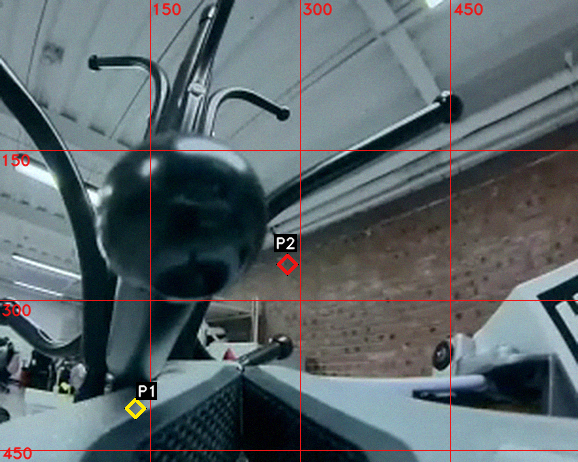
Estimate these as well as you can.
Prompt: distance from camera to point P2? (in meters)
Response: approximately 2.68 meters

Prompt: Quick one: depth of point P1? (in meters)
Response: approximately 0.07 meters

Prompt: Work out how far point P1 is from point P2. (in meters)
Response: approximately 2.62 meters

